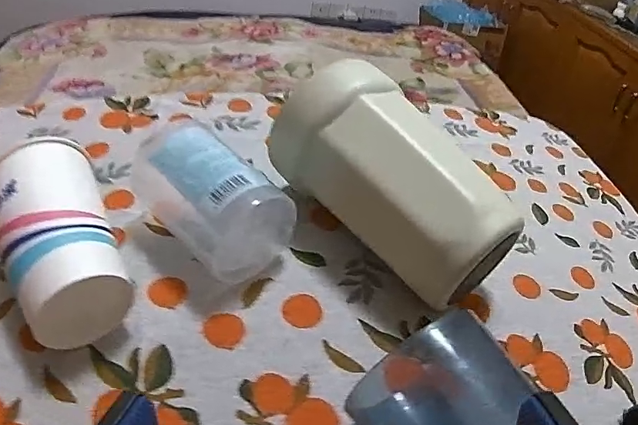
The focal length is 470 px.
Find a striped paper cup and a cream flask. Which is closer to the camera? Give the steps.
Striped paper cup: at (56, 247), depth ≈ 16.9 cm
Cream flask: at (395, 185), depth ≈ 22.7 cm
Comparison: 16.9 < 22.7
Closer: striped paper cup
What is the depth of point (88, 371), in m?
0.191
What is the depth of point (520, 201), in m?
0.356
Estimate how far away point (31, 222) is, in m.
0.171
